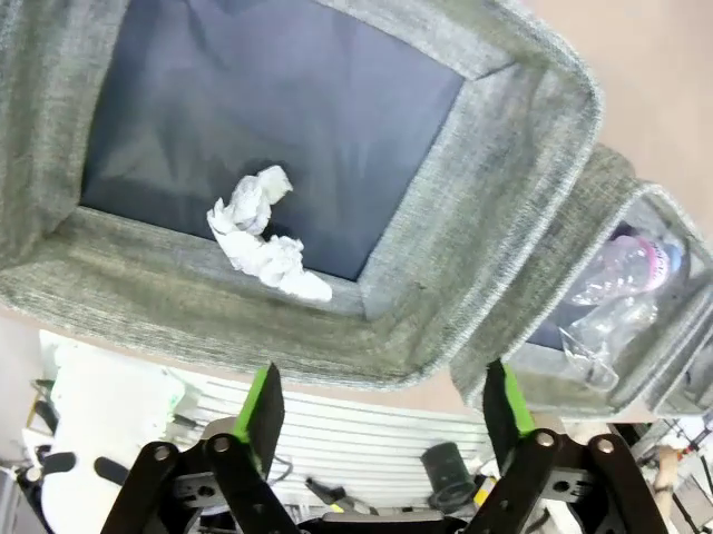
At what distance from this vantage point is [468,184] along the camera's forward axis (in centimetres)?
25.7

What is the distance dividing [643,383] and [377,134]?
16.49 inches

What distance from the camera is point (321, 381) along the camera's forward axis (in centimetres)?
23.1

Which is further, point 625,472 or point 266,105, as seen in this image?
point 266,105

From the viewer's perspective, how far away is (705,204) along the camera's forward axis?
348mm

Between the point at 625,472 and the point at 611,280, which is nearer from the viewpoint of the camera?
the point at 625,472

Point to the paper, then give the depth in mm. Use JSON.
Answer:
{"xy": [272, 258], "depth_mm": 238}

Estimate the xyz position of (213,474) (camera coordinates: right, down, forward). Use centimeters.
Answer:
(-3.6, 4.9, 8.6)

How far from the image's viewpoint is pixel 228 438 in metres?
0.095

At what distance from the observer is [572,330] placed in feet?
1.156

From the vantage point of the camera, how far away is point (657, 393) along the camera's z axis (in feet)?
1.410

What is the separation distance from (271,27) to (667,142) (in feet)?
1.162

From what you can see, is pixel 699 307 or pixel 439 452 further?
pixel 439 452

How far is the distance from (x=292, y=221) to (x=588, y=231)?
0.189m

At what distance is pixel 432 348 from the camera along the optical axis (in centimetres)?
25.2

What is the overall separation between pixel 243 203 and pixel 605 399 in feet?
1.517

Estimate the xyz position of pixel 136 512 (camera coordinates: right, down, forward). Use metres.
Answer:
(-0.051, 0.054, 0.070)

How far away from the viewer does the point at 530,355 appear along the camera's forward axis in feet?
1.293
